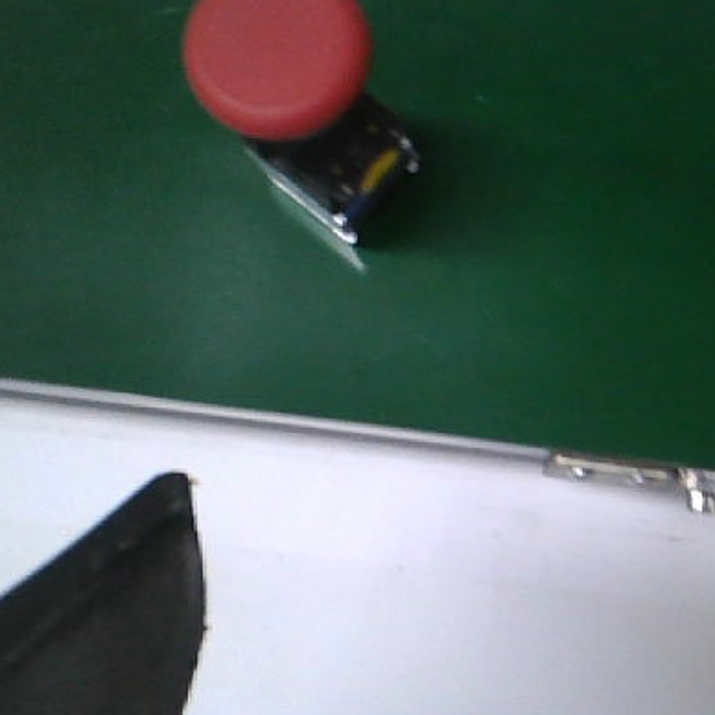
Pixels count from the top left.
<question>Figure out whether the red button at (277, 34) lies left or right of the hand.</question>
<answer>left</answer>
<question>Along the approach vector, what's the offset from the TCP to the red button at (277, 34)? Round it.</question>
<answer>about 0.10 m</answer>
